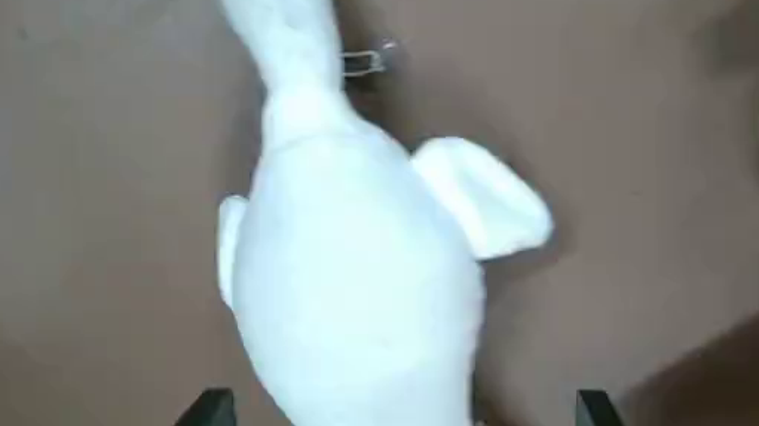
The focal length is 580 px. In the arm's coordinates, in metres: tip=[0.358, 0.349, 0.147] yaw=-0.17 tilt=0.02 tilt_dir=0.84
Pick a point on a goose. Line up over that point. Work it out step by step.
Goose: pixel (352, 312)
Going straight down, the gripper lands at: (418, 318)
Error right in the image ~ -0.024 m
Error up in the image ~ 0.005 m
Image right, in the arm's axes = (cos(yaw), sin(yaw)) = (cos(-0.17), sin(-0.17)) = (0.986, -0.169)
Image up, in the arm's axes = (-sin(yaw), cos(yaw)) = (0.169, 0.986)
Move = error right * image right + error up * image up = -0.024 * (0.986, -0.169) + 0.005 * (0.169, 0.986) = (-0.023, 0.009) m
New position = tip + move = (0.358, 0.349) + (-0.023, 0.009) = (0.335, 0.358) m
Distance to move = sqrt((-0.023)**2 + 0.009**2) = 0.025 m
Lined up already (within 0.02 m)? 0.025 >= 0.02, so no
